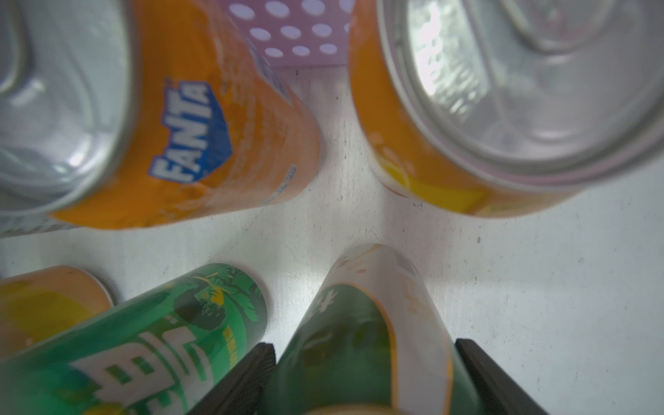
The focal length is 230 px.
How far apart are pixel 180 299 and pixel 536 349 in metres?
0.218

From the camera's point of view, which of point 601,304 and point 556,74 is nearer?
point 556,74

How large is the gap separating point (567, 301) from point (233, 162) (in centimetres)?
20.6

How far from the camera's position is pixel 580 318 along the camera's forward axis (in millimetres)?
152

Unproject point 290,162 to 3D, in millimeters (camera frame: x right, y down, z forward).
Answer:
(-24, -21, 99)

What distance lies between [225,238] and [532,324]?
0.702 feet

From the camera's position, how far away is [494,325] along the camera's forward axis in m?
0.156

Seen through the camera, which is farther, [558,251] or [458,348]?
[558,251]

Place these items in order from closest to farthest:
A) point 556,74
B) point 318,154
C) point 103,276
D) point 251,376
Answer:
point 556,74 < point 251,376 < point 318,154 < point 103,276

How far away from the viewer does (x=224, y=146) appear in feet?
0.182

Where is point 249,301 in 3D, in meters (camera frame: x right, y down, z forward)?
(-0.060, 0.048, 0.142)

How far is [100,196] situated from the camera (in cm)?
4.5

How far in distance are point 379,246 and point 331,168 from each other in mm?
56

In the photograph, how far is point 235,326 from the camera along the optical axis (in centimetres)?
12.6

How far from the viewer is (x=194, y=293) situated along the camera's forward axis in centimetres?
12.0

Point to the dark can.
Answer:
(344, 341)

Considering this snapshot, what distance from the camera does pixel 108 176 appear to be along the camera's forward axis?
1.72 inches

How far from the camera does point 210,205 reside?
64 millimetres
